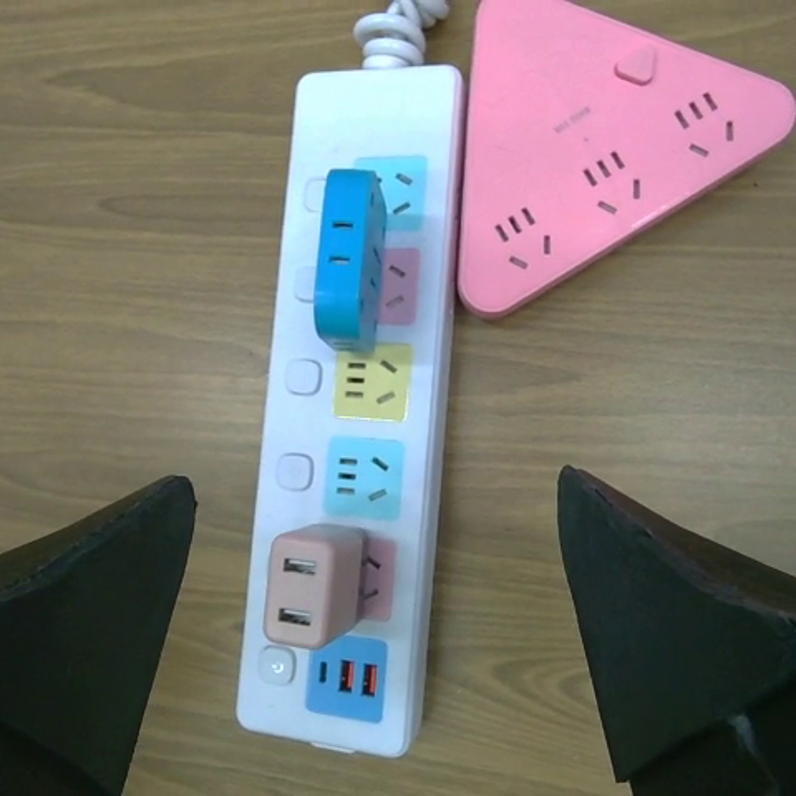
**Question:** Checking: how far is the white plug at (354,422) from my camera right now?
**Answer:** 27.9 centimeters.

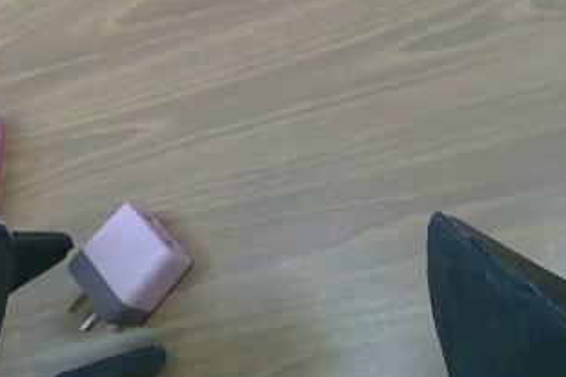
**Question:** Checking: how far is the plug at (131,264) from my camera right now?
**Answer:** 32.9 centimeters.

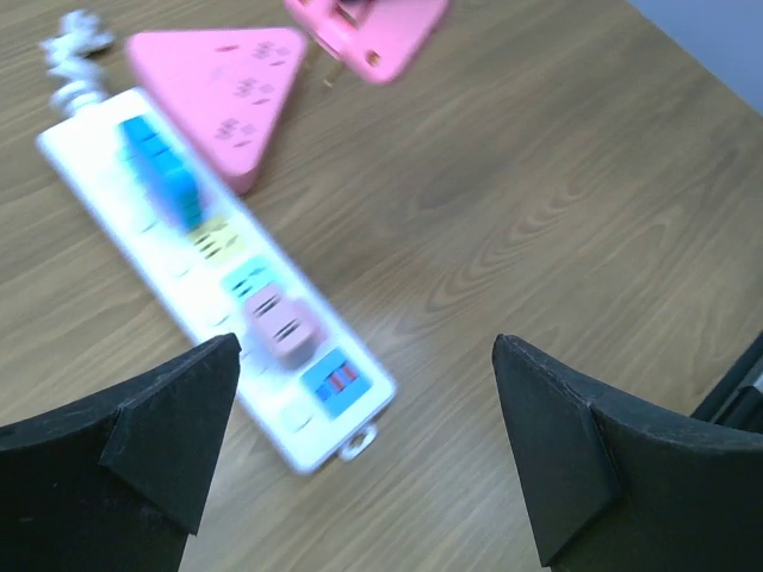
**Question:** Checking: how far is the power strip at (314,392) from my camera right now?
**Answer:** 28.6 centimeters.

